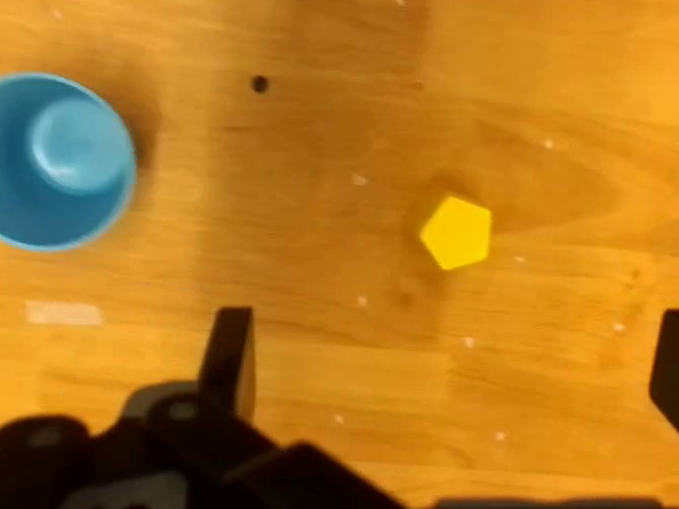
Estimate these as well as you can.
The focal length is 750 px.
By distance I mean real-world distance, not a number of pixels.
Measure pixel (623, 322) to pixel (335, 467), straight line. about 0.403 m
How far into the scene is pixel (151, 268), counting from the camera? about 0.419 m
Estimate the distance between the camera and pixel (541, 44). about 0.417 m
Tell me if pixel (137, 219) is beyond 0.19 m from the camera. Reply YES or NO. YES
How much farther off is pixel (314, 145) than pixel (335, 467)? about 0.322 m
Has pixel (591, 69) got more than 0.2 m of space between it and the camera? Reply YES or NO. YES
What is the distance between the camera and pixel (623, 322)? about 0.456 m
